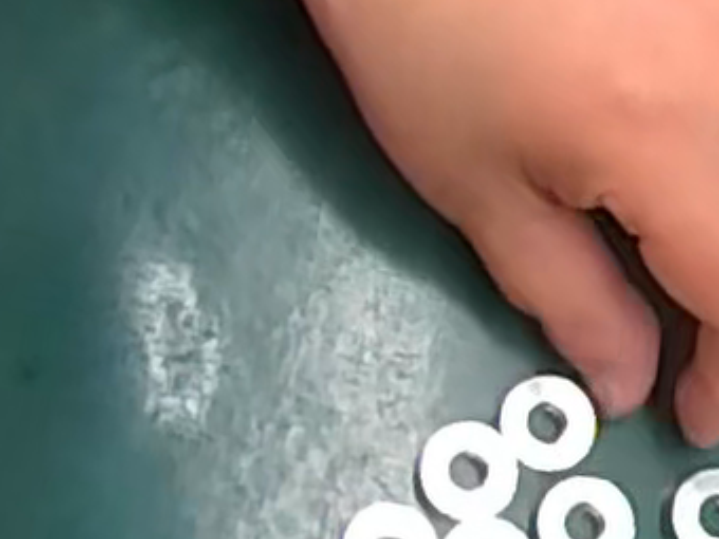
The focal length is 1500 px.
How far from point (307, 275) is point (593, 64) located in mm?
81

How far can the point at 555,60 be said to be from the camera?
0.24 meters

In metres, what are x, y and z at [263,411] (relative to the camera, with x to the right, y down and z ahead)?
(-0.019, 0.027, 0.289)

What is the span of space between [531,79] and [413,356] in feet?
0.23

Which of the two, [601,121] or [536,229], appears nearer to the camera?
[601,121]

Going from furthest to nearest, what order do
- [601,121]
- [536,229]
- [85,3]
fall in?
1. [85,3]
2. [536,229]
3. [601,121]

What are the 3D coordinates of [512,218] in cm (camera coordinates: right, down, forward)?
(2.7, -0.9, 26.9)

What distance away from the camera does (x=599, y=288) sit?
27.4 centimetres

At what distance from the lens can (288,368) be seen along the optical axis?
29.2 centimetres

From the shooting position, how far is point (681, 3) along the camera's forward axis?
24.7 cm

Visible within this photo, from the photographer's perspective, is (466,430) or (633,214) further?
(466,430)

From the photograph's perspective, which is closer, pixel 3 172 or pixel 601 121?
pixel 601 121

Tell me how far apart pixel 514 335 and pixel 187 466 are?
0.07 m

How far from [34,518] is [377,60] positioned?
0.11m

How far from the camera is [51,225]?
0.957 ft

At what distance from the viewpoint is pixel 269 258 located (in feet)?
0.97

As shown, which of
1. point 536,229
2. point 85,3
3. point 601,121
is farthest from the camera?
point 85,3

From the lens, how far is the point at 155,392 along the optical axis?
287mm

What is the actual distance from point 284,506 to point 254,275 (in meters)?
0.04

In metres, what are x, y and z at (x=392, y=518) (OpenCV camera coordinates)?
(0.006, 0.046, 0.277)

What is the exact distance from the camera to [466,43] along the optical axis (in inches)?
9.76

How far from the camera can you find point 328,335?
0.965 ft

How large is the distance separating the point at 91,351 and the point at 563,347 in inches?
3.53
